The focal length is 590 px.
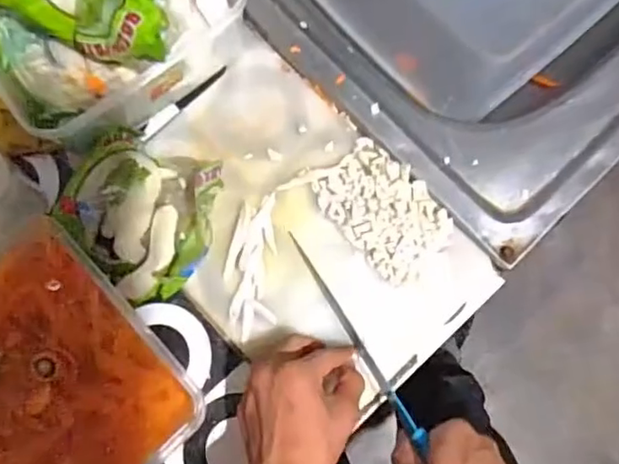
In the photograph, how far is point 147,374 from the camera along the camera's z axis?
43.9cm

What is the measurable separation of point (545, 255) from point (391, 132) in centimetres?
89.7

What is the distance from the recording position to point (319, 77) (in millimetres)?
508

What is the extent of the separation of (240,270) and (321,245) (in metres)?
0.069

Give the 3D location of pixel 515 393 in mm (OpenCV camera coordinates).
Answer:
(436, 341, 1250)

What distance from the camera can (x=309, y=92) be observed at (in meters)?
0.513

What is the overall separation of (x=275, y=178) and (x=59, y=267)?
0.604 feet

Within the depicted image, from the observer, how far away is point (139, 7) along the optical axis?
0.405 metres

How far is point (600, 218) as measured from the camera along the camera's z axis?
1268 millimetres

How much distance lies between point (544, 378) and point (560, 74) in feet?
2.770

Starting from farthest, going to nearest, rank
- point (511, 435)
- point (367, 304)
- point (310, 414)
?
1. point (511, 435)
2. point (367, 304)
3. point (310, 414)

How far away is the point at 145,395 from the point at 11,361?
0.104m

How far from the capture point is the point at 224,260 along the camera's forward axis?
48.9 cm

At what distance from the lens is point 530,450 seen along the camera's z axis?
1233mm

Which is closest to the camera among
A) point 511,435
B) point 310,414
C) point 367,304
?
point 310,414

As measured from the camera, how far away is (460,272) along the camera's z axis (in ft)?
1.603

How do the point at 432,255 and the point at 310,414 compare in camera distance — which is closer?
the point at 310,414

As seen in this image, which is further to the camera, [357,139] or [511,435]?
[511,435]

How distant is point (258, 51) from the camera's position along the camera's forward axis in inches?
20.45

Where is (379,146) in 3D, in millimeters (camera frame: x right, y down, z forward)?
(60, -72, 500)

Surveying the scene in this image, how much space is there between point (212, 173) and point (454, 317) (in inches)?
8.94

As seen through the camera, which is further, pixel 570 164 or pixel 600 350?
pixel 600 350

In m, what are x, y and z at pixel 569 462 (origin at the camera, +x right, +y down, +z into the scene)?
(0.541, 0.480, 1.231)
